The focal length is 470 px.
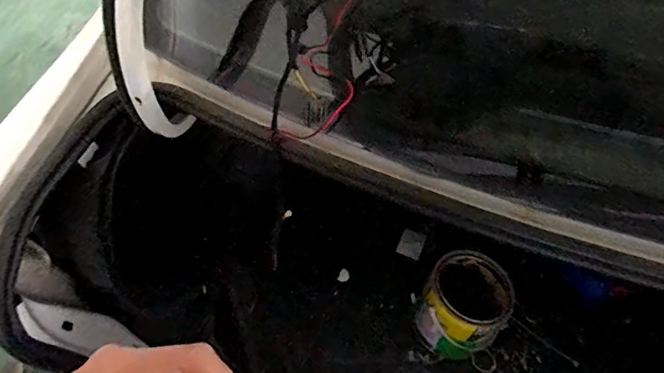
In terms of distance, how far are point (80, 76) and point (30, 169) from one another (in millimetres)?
132

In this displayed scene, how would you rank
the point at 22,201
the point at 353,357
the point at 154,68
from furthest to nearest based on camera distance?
the point at 353,357, the point at 154,68, the point at 22,201

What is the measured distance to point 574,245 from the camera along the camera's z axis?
41.4 cm

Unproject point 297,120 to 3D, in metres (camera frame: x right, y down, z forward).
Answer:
(-0.038, -0.074, 0.520)

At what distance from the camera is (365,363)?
0.960m

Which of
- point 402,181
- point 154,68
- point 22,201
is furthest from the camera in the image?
point 154,68

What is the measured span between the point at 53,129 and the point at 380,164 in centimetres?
41.2

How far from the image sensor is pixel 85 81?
23.80 inches

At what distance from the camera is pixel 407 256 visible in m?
1.077

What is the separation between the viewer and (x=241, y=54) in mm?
658

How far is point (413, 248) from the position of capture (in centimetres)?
108.1

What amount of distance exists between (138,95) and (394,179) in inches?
12.15

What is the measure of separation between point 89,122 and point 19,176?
9.8 cm

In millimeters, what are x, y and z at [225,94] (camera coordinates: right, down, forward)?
(-120, -105, 531)

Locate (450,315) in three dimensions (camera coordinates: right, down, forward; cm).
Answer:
(21.7, 23.6, 85.2)

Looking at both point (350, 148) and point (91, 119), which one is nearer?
point (350, 148)

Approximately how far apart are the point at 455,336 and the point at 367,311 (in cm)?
24.3

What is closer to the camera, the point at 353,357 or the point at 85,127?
the point at 85,127

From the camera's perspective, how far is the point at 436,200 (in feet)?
1.510

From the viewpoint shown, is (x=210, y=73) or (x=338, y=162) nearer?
(x=338, y=162)

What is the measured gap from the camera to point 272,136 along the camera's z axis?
0.505 m

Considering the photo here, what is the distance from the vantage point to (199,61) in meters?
0.651

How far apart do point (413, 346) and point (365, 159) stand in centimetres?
60.9
